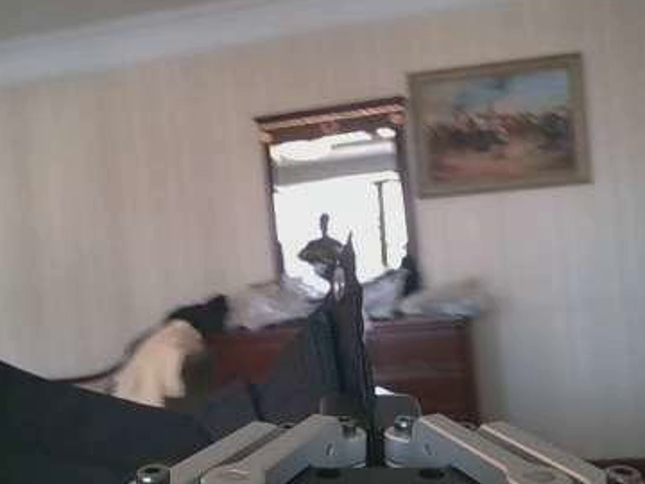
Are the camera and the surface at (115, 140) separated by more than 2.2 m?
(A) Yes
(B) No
(A)
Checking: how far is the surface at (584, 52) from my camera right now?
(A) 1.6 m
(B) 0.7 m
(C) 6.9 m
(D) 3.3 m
(D)
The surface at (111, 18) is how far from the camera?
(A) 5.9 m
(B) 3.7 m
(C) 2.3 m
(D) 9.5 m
(B)
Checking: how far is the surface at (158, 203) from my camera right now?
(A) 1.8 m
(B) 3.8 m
(B)
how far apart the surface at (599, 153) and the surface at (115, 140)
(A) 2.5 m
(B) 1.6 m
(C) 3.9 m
(A)
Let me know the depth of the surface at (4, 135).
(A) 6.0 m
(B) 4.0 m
(B)
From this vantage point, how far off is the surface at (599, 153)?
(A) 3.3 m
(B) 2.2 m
(A)
